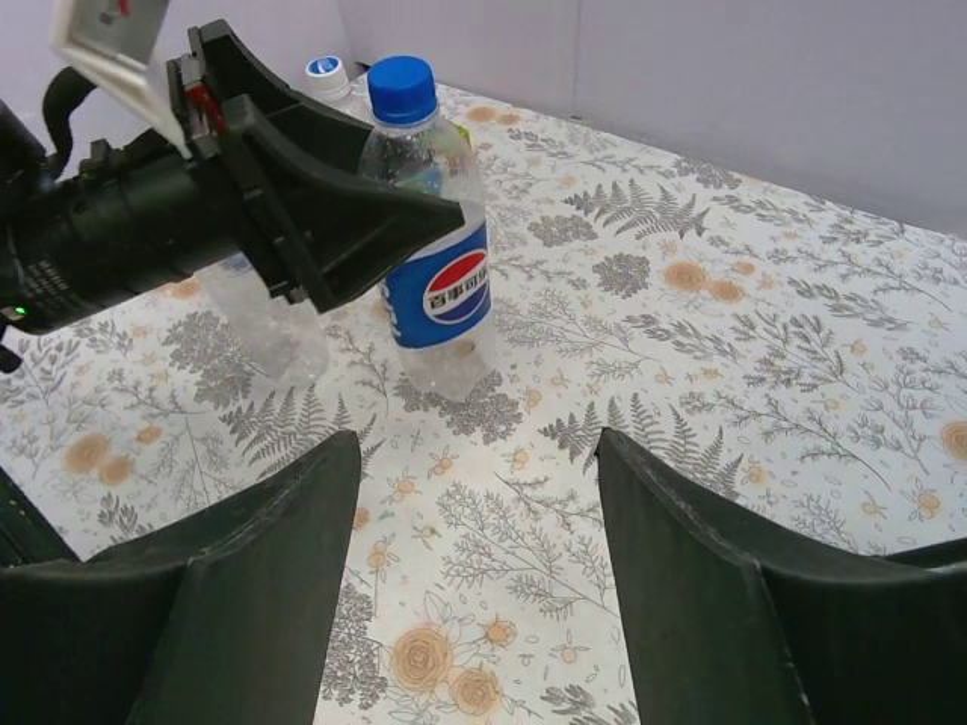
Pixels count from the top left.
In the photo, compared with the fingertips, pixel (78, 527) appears lower.
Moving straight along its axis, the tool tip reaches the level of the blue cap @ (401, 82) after 18.3 cm.
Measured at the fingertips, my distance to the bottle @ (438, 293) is 21.5 cm.
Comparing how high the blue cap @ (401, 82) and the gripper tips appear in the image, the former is higher.
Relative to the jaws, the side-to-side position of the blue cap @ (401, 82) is 3.6 cm to the left.
